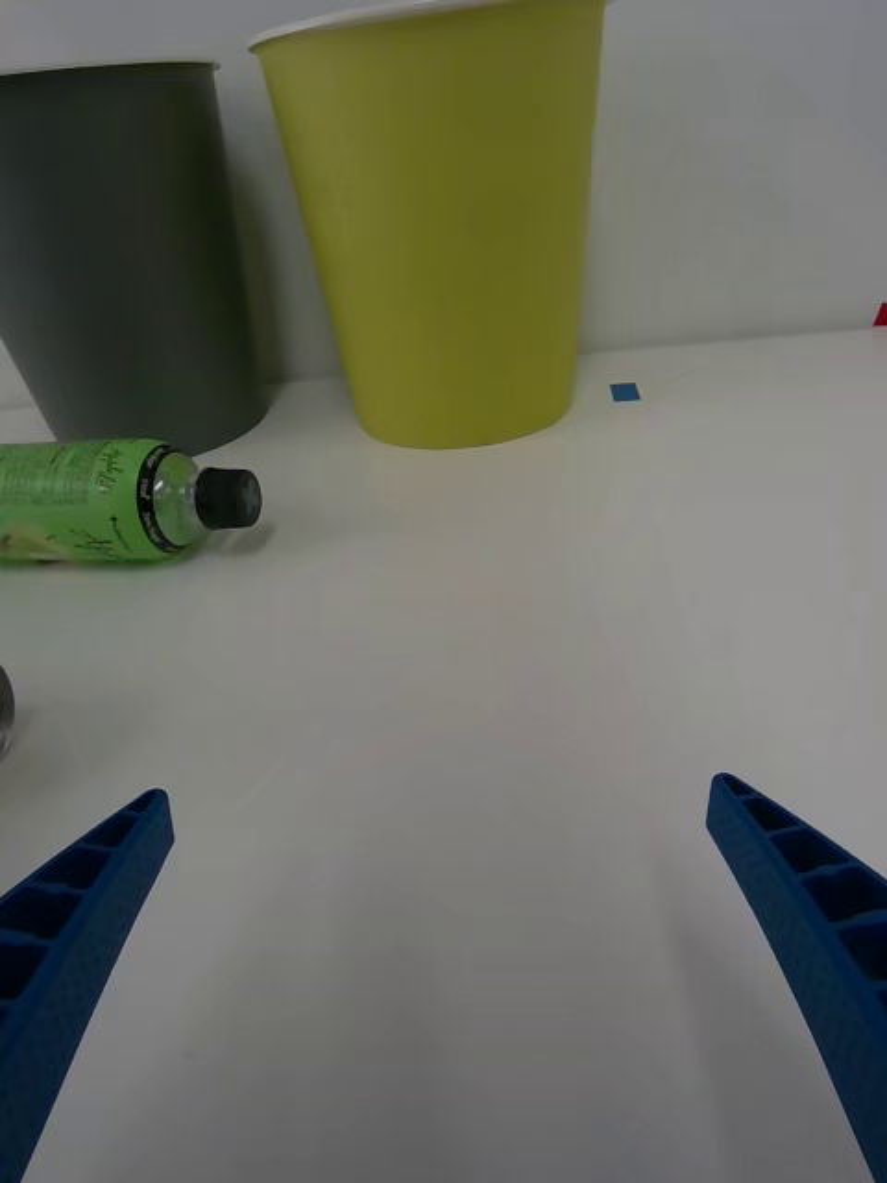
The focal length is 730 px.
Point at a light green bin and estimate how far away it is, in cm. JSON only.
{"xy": [444, 224], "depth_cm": 39.0}
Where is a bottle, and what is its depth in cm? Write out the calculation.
Location: (91, 505)
Edge pixels: (131, 439), (131, 562)
Span in the image = 562 - 439 = 123 px
Actual span: about 6.4 cm
Depth = focal length * actual span / span in the image = 730 * 6.4 / 123 = 38.0 cm
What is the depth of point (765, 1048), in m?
0.165
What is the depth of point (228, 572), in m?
0.374
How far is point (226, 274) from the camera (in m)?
0.495
